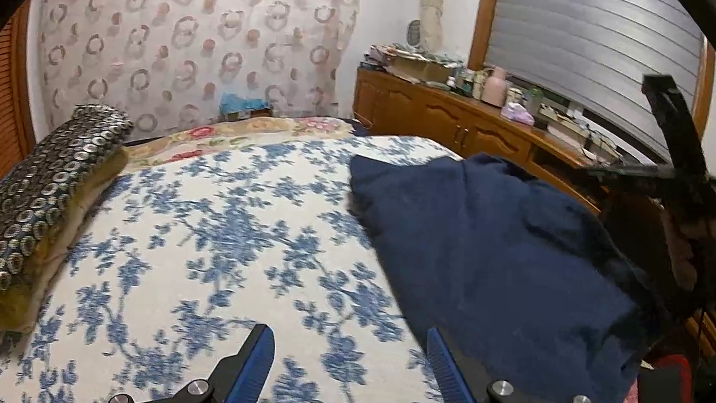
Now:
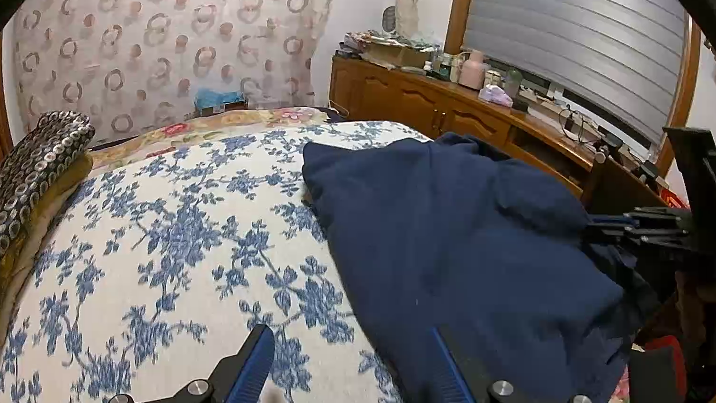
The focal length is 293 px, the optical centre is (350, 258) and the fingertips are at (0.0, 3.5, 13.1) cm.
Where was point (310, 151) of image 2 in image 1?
[358, 165]
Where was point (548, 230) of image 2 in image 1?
[571, 249]
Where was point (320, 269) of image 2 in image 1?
[369, 274]
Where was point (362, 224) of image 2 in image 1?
[409, 235]
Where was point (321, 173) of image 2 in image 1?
[370, 186]
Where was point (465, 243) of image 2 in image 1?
[501, 257]
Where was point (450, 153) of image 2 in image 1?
[483, 172]
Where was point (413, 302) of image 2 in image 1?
[456, 309]
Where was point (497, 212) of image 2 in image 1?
[526, 230]
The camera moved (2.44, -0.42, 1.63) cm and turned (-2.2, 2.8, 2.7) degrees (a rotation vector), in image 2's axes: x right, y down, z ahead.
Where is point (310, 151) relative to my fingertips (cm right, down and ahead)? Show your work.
Match in image 1: (358, 165)
Lens distortion: too large to triangulate
Estimated depth ≈ 26.8 cm
Right of the camera ≈ -3.9 cm
Down from the camera ≈ -10.4 cm
Offset = (right, down, depth) − fingertips = (-3.9, -10.4, 26.8) − (0.0, 3.5, 13.1) = (-3.9, -13.9, 13.7) cm
Between the fingers? no
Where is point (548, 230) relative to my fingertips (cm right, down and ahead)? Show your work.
Match in image 1: (571, 249)
Lens distortion: too large to triangulate
Estimated depth ≈ 21.0 cm
Right of the camera ≈ 17.1 cm
Down from the camera ≈ -2.4 cm
Offset = (right, down, depth) − fingertips = (17.1, -2.4, 21.0) − (0.0, 3.5, 13.1) = (17.1, -5.9, 7.9) cm
Between the fingers? no
